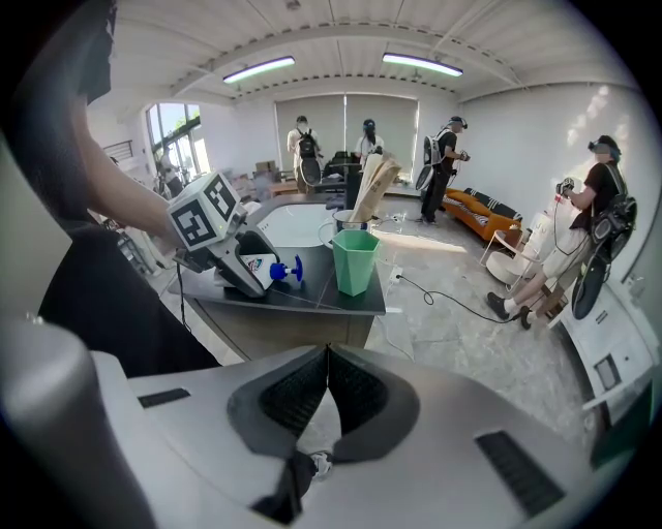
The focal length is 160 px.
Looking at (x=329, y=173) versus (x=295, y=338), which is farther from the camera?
(x=329, y=173)

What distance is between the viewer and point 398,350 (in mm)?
865

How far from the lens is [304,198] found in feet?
2.676

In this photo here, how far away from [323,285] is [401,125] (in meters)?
4.470

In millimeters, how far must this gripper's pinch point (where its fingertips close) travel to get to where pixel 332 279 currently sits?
186

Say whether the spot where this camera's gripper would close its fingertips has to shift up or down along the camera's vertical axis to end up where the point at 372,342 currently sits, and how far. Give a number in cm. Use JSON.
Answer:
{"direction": "down", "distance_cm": 44.5}

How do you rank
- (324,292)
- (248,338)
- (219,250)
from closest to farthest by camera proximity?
(219,250) → (324,292) → (248,338)

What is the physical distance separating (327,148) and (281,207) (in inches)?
145.32

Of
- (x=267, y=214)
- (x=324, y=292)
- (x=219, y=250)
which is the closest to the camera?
(x=219, y=250)

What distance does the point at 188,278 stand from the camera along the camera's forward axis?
297 mm

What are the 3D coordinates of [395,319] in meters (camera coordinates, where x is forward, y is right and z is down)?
(1.050, 0.460, 0.396)

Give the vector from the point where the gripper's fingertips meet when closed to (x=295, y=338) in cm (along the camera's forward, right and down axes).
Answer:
(22.4, -7.6, 11.3)

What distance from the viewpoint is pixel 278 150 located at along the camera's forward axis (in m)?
3.259

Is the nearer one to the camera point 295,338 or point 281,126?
point 295,338

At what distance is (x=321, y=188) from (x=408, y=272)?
132.4cm

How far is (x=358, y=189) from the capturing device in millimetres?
471

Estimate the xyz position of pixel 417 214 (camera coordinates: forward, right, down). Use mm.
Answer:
(2801, 1697, -1009)

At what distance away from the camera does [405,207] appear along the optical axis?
10.312 feet

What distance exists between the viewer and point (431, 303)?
1.149 metres

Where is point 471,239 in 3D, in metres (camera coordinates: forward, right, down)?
(2.001, 2.232, -0.417)

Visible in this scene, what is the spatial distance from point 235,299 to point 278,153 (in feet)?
14.156

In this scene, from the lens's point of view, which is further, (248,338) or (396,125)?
(396,125)

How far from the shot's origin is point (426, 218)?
2515 millimetres

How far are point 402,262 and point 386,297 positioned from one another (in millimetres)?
560

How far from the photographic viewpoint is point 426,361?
31.14 inches

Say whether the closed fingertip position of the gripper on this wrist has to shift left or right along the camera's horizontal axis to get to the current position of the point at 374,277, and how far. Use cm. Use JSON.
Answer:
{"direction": "right", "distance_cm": 8.9}

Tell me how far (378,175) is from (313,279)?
0.210 metres
